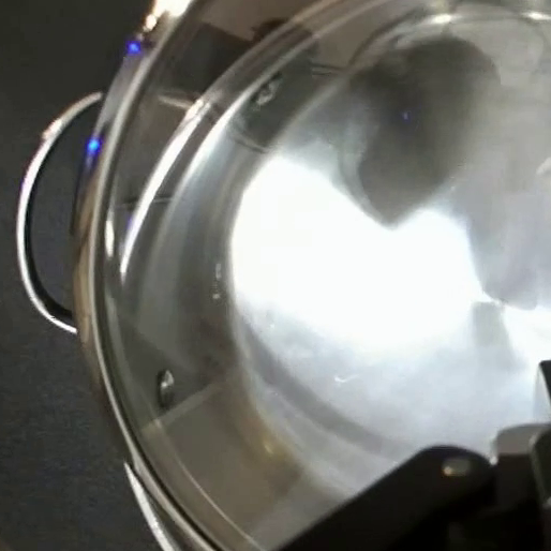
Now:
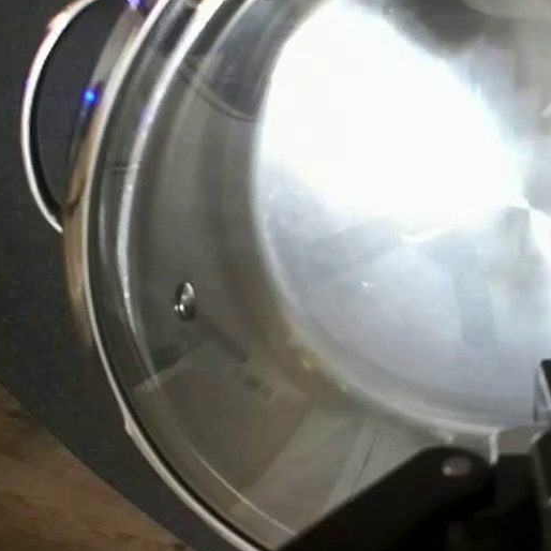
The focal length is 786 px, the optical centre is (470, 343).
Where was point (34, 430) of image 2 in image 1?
out of view
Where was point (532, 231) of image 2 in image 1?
[498, 321]
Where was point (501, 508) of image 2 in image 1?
on the gripper
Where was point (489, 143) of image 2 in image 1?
[456, 239]
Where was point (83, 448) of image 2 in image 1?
out of view
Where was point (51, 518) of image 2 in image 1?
out of view
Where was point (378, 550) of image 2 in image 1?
on the gripper
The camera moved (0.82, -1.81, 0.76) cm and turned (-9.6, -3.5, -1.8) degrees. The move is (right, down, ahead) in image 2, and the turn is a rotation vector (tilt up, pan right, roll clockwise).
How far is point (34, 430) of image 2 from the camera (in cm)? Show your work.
In image 1: out of view, so can't triangulate
Depth by eye ~ 119.1 cm
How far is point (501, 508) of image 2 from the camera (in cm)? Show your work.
In image 1: it moves with the camera, so can't triangulate
Depth by eye ~ 12.0 cm
